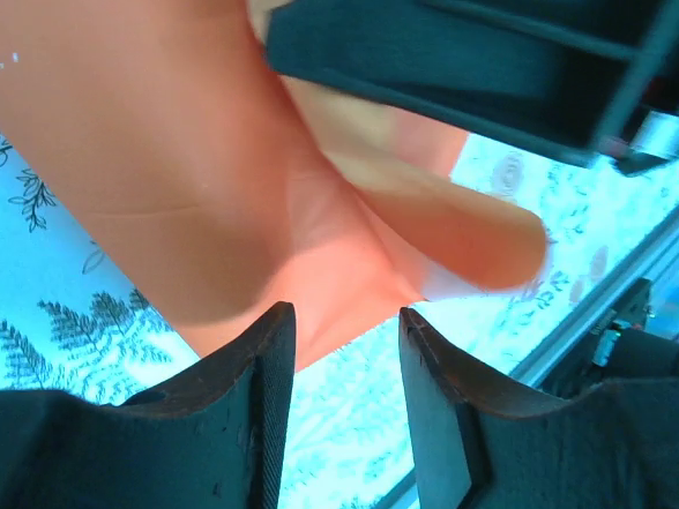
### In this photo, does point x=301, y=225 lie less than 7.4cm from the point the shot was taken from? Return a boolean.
False

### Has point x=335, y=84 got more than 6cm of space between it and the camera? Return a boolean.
True

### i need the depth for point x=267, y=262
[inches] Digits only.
7

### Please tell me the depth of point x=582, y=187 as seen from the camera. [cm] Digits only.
34

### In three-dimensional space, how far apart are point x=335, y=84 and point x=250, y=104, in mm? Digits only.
59

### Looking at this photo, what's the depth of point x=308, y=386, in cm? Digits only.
21

